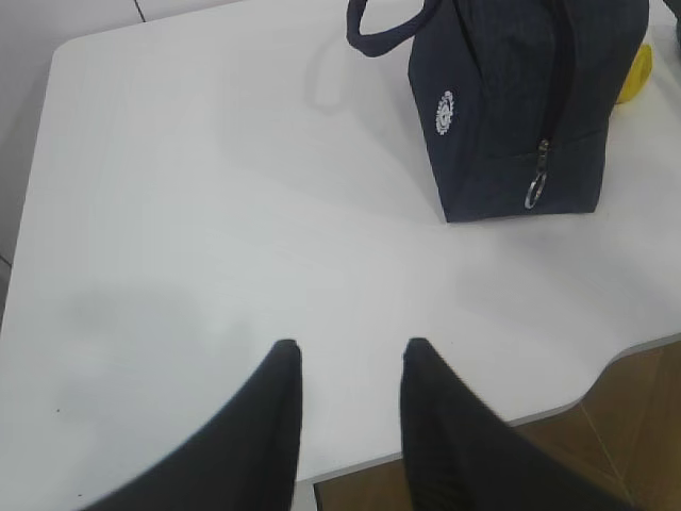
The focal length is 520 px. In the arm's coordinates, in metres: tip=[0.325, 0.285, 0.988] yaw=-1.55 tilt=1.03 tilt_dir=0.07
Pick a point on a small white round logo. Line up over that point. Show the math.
Small white round logo: pixel (445, 106)
Where the gripper would land: below the image
Error right in the image: about 0.067 m
Error up in the image: about 0.303 m
Image right, in the arm's axes = (cos(yaw), sin(yaw)) = (cos(-1.55), sin(-1.55)) = (0.021, -1.000)
Image up, in the arm's axes = (-sin(yaw), cos(yaw)) = (1.000, 0.021)
Move = error right * image right + error up * image up = 0.067 * (0.021, -1.000) + 0.303 * (1.000, 0.021) = (0.304, -0.061) m
Target = tip + move = (0.325, 0.285) + (0.304, -0.061) = (0.629, 0.224) m
Length of the move = sqrt(0.304^2 + (-0.061)^2) = 0.310 m
Lined up to begin with (within 0.02 m)? 0.310 >= 0.02, so no
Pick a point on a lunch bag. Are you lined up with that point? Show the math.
Lunch bag: pixel (516, 80)
Where the gripper would land: below the image
Error right in the image: about 0.103 m
Error up in the image: about 0.250 m
Image right, in the arm's axes = (cos(yaw), sin(yaw)) = (cos(-1.55), sin(-1.55)) = (0.021, -1.000)
Image up, in the arm's axes = (-sin(yaw), cos(yaw)) = (1.000, 0.021)
Move = error right * image right + error up * image up = 0.103 * (0.021, -1.000) + 0.250 * (1.000, 0.021) = (0.252, -0.098) m
Target = tip + move = (0.325, 0.285) + (0.252, -0.098) = (0.577, 0.187) m
Length of the move = sqrt(0.252^2 + (-0.098)^2) = 0.270 m
Lined up (within 0.02 m)? 0.270 >= 0.02, so no
